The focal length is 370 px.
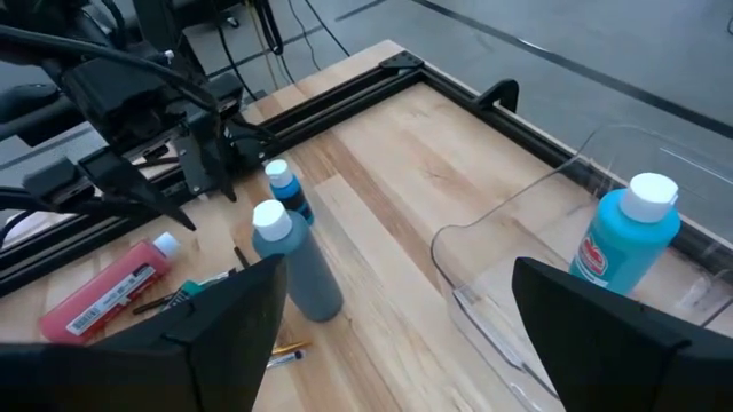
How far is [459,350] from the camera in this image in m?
0.361

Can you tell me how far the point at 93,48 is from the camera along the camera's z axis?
10.11 inches

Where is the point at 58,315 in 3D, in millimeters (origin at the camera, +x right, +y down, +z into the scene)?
(-346, 121, 415)

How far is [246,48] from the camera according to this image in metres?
2.763

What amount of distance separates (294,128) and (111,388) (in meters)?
0.597

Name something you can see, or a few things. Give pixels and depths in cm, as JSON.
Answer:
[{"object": "light blue bottle", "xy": [624, 239], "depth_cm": 25.8}]

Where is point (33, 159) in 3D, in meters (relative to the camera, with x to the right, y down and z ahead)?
(-2.121, -0.310, 2.352)

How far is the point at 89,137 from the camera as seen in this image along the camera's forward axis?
2402 millimetres

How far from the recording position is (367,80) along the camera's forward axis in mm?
668

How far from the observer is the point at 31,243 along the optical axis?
54.2 centimetres

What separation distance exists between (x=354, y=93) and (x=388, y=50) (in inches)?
6.14

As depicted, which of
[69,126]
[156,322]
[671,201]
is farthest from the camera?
[69,126]

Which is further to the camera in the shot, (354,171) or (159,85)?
(354,171)

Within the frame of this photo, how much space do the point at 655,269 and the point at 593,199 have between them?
101 mm

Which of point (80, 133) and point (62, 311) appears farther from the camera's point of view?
point (80, 133)

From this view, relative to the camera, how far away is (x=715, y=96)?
5.556 feet

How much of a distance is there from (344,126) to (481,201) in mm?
268

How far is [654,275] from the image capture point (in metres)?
0.373
